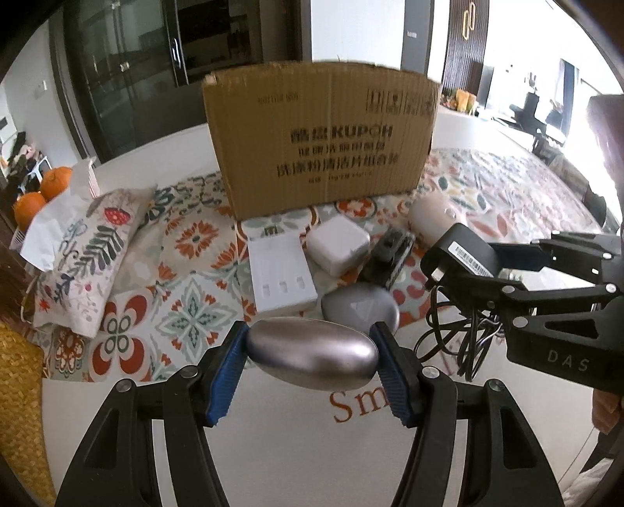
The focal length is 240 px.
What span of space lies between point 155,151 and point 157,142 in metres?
0.066

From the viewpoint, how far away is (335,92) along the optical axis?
161 mm

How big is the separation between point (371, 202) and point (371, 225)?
0.135 feet

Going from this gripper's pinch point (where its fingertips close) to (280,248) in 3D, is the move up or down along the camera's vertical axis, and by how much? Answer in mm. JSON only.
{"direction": "up", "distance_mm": 50}

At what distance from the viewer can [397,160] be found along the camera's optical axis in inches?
9.23

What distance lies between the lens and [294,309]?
184mm

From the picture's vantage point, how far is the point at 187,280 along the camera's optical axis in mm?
208

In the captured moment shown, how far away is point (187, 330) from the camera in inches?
7.05

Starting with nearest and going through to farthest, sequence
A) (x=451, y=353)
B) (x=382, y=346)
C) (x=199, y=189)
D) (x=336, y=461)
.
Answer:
(x=382, y=346), (x=336, y=461), (x=451, y=353), (x=199, y=189)

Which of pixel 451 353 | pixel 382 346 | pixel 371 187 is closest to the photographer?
pixel 382 346

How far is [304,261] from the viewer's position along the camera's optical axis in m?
0.199

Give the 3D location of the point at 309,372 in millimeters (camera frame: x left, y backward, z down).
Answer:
(0, -81, 39)

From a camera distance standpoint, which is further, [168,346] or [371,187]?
[371,187]

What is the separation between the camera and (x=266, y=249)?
0.681 ft

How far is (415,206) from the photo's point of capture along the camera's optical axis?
0.226m

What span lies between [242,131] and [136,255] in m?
0.188

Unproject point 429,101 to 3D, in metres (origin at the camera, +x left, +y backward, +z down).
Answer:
(-0.122, -0.178, -0.166)

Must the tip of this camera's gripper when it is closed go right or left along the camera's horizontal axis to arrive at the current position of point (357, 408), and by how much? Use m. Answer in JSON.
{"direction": "right", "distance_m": 0.034}

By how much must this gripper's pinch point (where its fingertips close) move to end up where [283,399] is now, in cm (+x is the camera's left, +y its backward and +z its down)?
(1.8, -1.8, 5.9)

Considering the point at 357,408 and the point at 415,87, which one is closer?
the point at 357,408

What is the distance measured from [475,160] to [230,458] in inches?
22.57

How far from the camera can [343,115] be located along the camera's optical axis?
0.180 meters

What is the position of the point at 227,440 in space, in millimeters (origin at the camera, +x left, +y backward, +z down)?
(57, -128, 123)

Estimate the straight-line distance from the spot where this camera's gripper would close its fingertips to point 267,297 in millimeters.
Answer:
60

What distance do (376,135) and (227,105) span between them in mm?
141

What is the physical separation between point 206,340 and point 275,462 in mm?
109

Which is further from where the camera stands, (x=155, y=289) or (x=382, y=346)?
(x=155, y=289)
